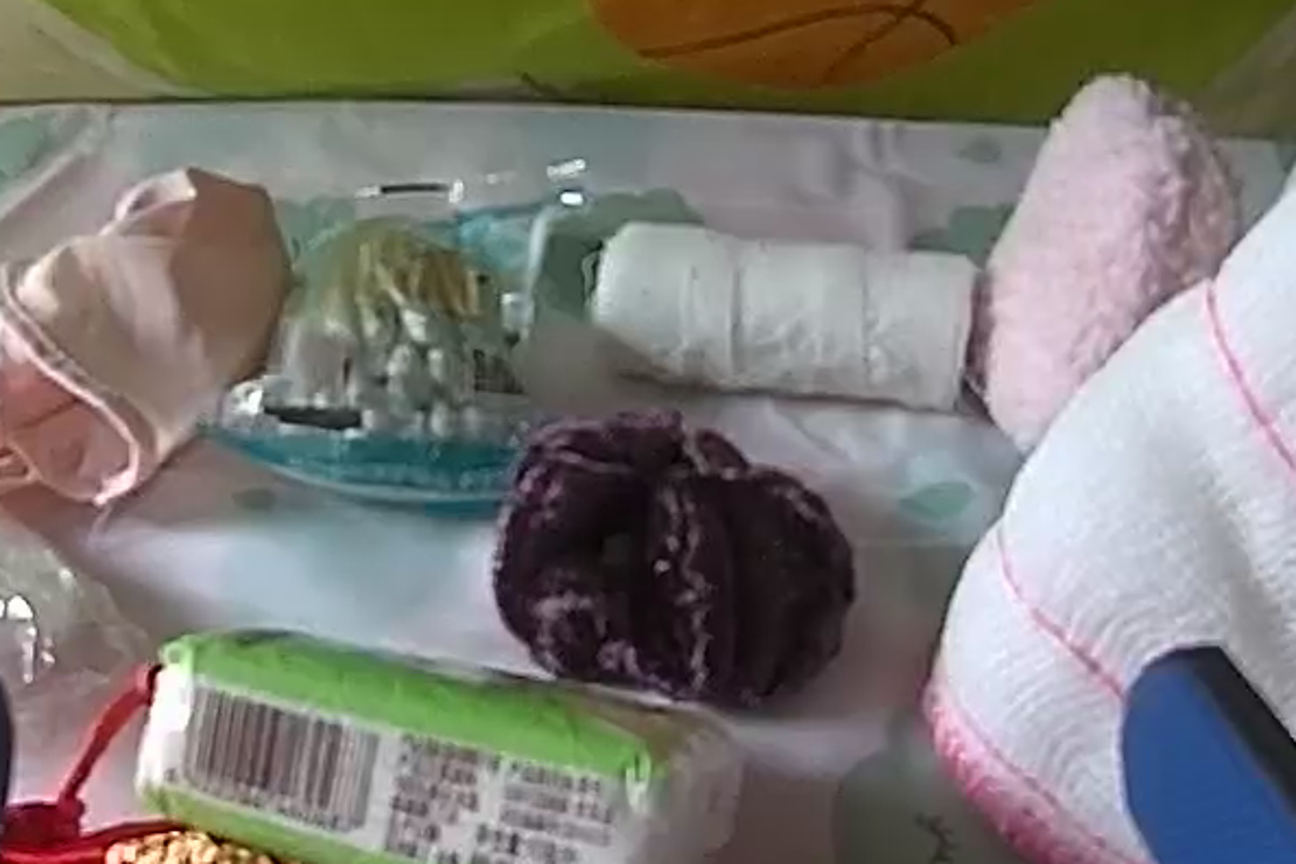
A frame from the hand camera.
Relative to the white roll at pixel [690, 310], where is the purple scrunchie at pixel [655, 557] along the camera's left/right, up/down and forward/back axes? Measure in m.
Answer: 0.012 meters to the left, 0.036 meters down and 0.074 meters back
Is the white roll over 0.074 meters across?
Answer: No
